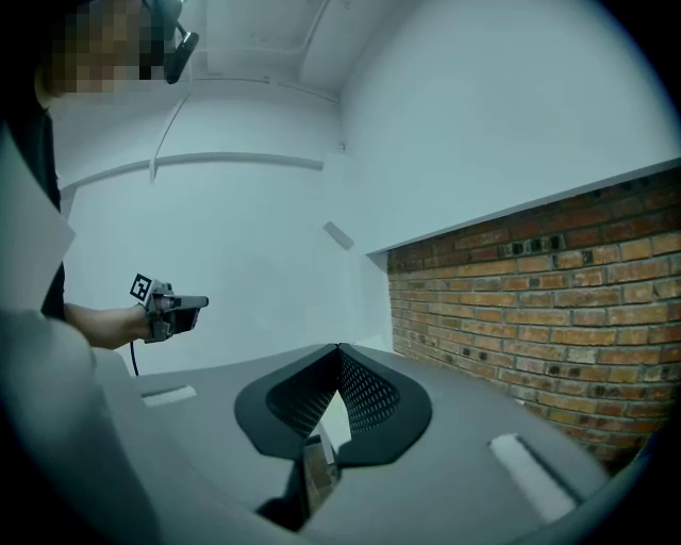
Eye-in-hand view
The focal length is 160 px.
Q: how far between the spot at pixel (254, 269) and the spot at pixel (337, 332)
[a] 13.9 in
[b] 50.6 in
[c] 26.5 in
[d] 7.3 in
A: c
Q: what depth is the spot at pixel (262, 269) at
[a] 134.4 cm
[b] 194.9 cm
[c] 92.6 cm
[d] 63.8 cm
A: c
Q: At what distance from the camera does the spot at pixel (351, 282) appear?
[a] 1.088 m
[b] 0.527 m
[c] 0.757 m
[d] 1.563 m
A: a
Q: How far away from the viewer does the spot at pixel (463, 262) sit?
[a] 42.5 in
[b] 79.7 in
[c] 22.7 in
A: c
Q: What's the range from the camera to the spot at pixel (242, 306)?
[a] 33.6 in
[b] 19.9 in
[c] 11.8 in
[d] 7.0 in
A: a
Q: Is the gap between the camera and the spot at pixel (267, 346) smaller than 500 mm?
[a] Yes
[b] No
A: b
